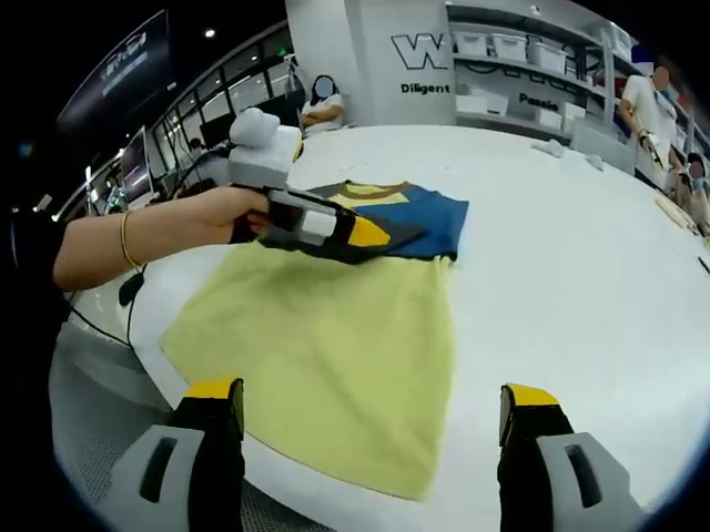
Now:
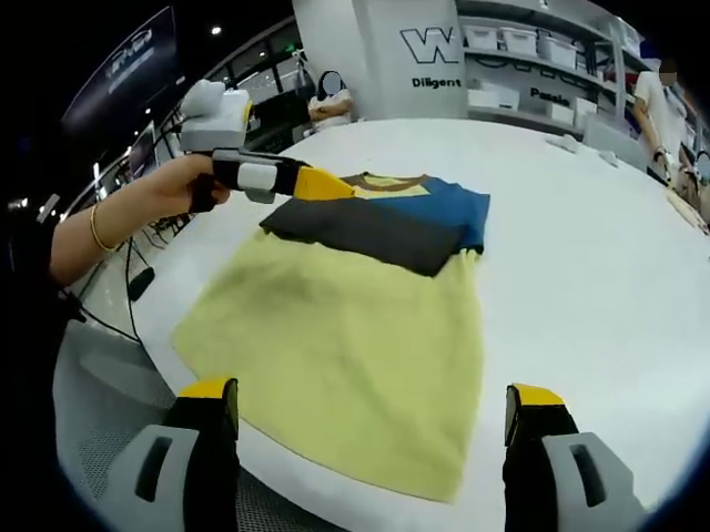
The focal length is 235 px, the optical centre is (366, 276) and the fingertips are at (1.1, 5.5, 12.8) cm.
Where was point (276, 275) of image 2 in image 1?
[260, 280]
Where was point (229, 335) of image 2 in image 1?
[215, 338]
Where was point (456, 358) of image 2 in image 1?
[426, 361]
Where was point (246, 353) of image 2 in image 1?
[231, 355]
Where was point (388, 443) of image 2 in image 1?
[361, 442]
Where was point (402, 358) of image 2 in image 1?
[373, 361]
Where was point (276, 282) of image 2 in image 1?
[259, 287]
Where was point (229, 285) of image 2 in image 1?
[215, 290]
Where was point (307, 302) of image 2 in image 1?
[287, 306]
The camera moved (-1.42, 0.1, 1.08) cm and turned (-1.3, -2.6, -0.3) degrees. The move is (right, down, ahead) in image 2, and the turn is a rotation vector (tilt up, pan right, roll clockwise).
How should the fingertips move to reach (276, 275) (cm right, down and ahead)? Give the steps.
In image 1: (260, 280)
Lens distortion: small
Without the rotation = (260, 280) rotated by (1.3, 2.6, 0.3) degrees = (273, 274)
Parallax in x = 273 - 276 = -3 px, too small to triangulate
Depth: about 28.0 cm
Right of the camera: about -11.4 cm
Down from the camera: about -0.2 cm
From the fingertips = (right, down, depth) - fingertips = (-11.4, -0.2, 28.0) - (1.1, 5.5, 12.8) = (-12.5, -5.7, 15.2) cm
Between the fingers? no
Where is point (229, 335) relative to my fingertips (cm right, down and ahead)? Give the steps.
In image 1: (215, 338)
Lens distortion: too large to triangulate
Depth: about 22.8 cm
Right of the camera: about -15.7 cm
Down from the camera: about 6.7 cm
From the fingertips = (right, down, depth) - fingertips = (-15.7, 6.7, 22.8) - (1.1, 5.5, 12.8) = (-16.8, 1.2, 10.0) cm
Between the fingers? no
